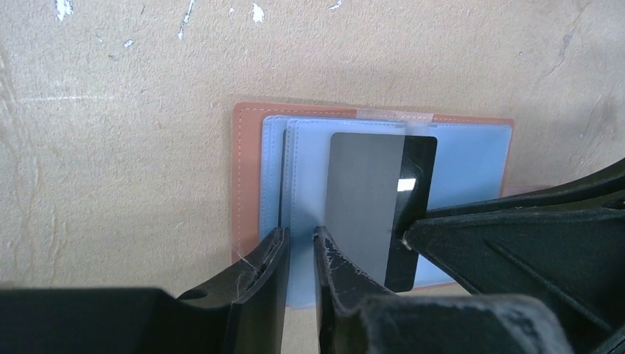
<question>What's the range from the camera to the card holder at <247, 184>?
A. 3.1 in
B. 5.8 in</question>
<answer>B</answer>
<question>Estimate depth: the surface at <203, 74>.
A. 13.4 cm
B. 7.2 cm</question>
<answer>A</answer>
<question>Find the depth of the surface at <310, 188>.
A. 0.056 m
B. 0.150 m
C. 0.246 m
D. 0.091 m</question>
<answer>B</answer>
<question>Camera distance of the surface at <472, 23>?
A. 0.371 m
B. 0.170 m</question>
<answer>B</answer>
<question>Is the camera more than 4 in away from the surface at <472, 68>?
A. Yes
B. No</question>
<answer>A</answer>
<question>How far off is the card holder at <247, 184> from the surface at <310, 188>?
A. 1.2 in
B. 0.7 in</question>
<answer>A</answer>
